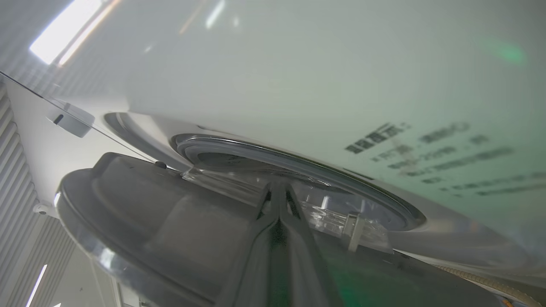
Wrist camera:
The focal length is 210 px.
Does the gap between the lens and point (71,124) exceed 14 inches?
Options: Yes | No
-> No
